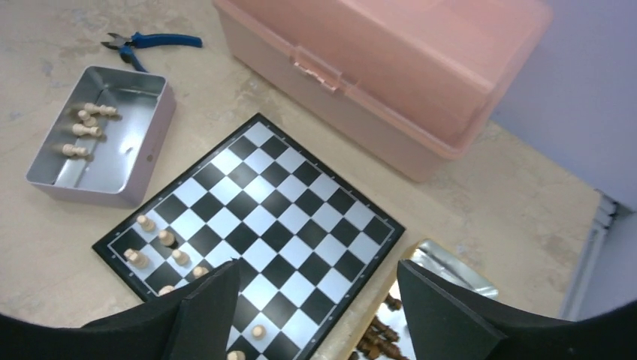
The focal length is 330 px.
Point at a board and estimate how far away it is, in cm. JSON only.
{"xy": [259, 206], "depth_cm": 43.7}
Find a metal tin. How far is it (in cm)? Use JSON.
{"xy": [102, 179], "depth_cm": 43.9}
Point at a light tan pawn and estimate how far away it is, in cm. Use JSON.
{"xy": [136, 258], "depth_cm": 35.8}
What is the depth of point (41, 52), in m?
0.518
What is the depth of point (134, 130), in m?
0.479
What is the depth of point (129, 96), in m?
0.501
